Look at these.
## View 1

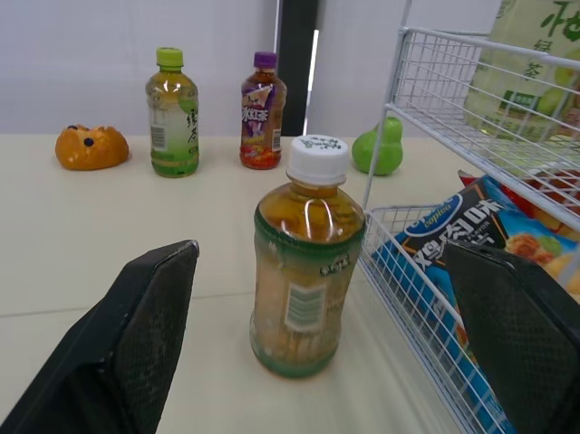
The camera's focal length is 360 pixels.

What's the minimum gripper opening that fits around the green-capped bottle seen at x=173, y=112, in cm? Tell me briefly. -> 5.9 centimetres wide.
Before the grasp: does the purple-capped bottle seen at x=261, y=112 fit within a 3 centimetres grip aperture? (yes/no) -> no
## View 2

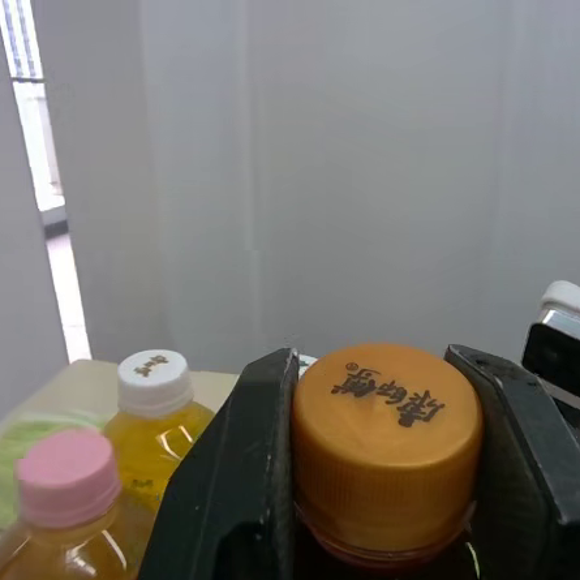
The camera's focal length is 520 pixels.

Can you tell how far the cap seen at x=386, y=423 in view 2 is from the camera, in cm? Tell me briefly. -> Depth: 7.3 centimetres.
